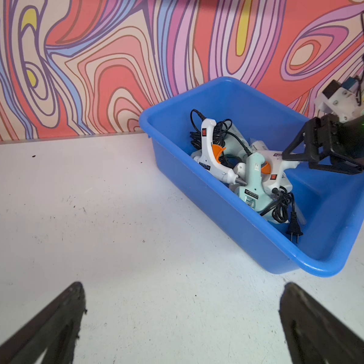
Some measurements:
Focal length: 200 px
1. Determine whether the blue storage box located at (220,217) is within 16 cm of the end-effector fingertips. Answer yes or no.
No
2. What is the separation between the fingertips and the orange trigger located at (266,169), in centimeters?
38.3
